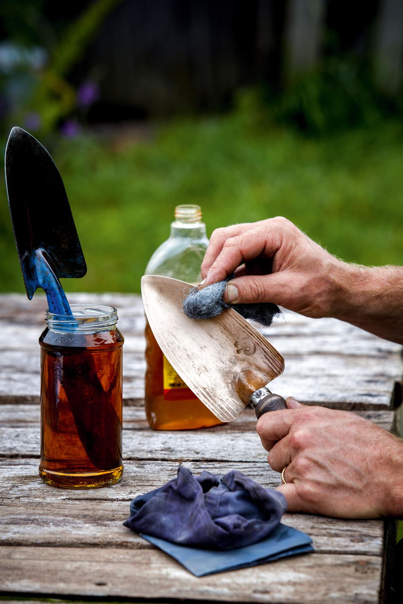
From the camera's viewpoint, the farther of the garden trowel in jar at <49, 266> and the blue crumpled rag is the garden trowel in jar.
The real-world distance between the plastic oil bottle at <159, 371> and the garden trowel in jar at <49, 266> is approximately 19.2 cm.
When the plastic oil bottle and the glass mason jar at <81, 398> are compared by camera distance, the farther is the plastic oil bottle.
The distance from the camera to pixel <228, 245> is 100.6 cm.
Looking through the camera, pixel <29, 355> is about 129.2 cm away.
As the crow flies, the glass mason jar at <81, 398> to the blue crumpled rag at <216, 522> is 17.1 cm.
